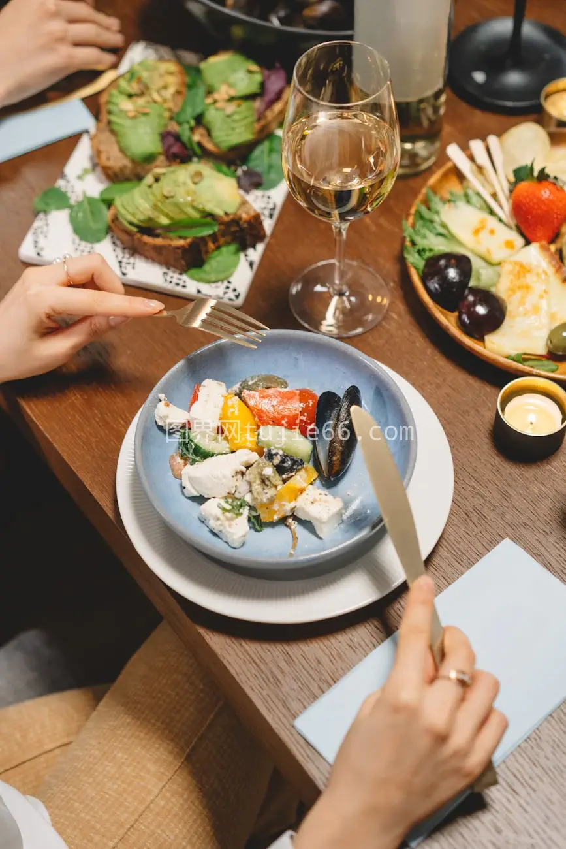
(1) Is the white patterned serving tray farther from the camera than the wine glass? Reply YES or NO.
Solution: YES
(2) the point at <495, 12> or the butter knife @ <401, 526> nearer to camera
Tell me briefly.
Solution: It's the butter knife @ <401, 526>.
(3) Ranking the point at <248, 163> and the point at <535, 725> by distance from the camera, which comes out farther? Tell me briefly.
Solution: The point at <248, 163> sits farther back.
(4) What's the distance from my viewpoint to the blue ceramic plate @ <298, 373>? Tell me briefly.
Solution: Roughly 839 millimetres.
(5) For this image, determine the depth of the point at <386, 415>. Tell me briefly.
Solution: 792 millimetres from the camera.
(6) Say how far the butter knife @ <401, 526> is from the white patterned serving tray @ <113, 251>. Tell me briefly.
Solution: Straight line: 403 millimetres.
